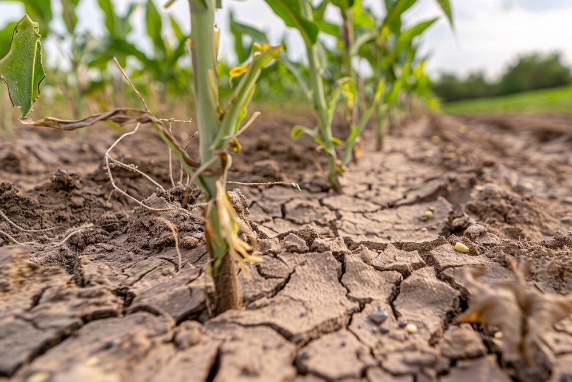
dist the green corn leaf seen at (x=243, y=95) to the dried twig seen at (x=267, y=184) (centimetres) ... 8.9
the green corn leaf seen at (x=243, y=95) depth estimate (centimetres) ... 30.5
depth at the exposed root seen at (x=175, y=237) (centimetres) ... 33.7
sensor-to-dried twig seen at (x=267, y=184) distance (centimetres) ... 36.1
closest between the spot at (x=219, y=273) and the spot at (x=389, y=291) ... spot at (x=219, y=273)
line length the exposed root seen at (x=175, y=237) to the spot at (x=389, y=291) (centimetres) ... 20.5
the spot at (x=295, y=311) distance from lens (centimetres) ... 33.9
